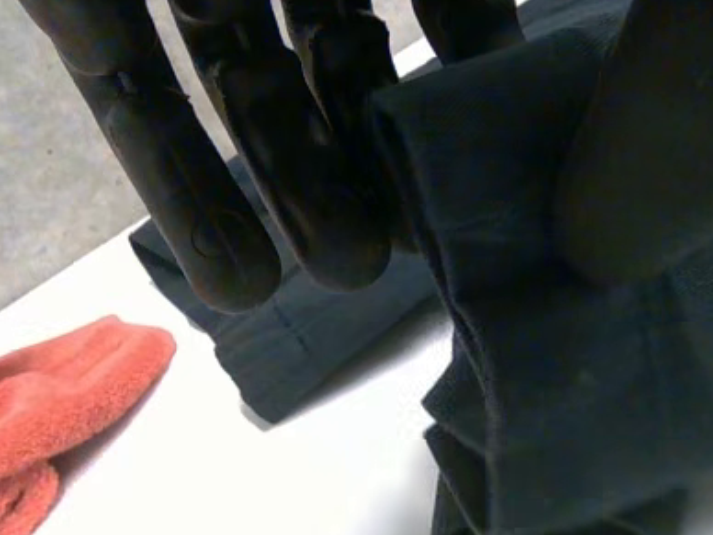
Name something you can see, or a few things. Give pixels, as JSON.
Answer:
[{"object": "garment", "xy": [647, 385]}]

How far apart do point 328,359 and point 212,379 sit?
7.5cm

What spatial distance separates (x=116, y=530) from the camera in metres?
0.28

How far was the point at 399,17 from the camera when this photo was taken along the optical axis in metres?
0.76

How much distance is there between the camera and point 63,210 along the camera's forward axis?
0.64m

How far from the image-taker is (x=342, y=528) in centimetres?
22.8

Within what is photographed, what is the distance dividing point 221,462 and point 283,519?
5.2cm

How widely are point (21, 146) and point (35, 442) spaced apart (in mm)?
383

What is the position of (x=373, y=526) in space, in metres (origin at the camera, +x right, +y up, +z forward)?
(0.006, -0.081, 0.222)

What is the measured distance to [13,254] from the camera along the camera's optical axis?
0.63 metres

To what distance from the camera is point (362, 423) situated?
0.27 metres

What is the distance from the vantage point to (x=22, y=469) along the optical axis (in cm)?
30.6

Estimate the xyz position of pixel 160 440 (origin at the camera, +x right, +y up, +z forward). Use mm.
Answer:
(-84, -75, 319)

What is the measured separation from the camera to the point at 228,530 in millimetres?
252
